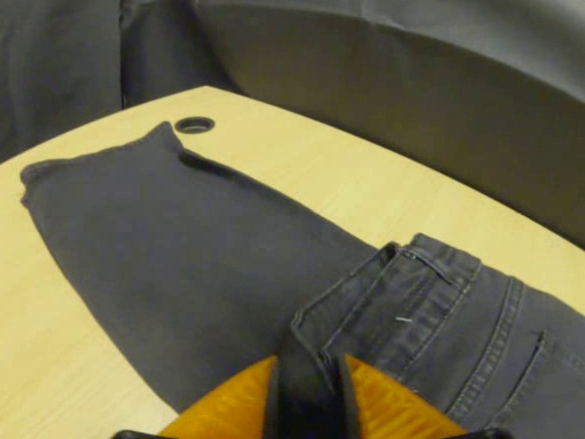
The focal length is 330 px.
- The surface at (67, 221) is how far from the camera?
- ~218 mm
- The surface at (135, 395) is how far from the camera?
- ~130 mm
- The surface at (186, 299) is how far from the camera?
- ~185 mm
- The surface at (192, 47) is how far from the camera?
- ~483 mm
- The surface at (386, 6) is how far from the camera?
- ~286 mm
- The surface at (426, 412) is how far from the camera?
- ~81 mm
